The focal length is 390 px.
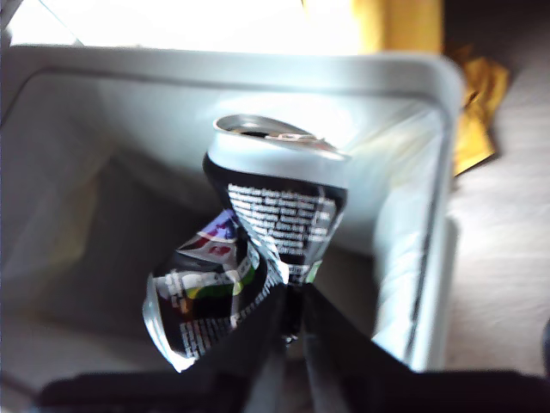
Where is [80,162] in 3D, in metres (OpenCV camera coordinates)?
(-0.143, -0.037, 0.274)

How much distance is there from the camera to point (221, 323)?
6.09 inches

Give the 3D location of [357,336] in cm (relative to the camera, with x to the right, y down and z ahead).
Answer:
(1.8, 2.9, 9.3)

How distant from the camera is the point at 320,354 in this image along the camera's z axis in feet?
0.324

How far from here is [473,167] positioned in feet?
2.746

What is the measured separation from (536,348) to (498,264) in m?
0.160

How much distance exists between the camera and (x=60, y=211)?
266 mm

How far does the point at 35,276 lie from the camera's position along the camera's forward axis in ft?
0.818

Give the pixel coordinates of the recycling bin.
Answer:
(405, 259)

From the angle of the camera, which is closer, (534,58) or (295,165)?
(295,165)

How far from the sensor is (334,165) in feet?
0.418

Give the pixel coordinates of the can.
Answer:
[259, 259]

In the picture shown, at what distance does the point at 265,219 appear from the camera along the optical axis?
0.131m

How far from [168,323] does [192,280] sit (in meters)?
0.019

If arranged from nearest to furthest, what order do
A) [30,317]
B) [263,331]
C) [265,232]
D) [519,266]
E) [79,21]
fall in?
[263,331]
[265,232]
[30,317]
[79,21]
[519,266]

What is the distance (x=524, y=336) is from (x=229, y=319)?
0.736 m

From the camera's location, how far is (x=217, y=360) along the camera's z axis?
84 millimetres

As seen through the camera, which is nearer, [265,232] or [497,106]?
[265,232]

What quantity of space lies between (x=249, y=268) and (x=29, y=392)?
15.6 cm
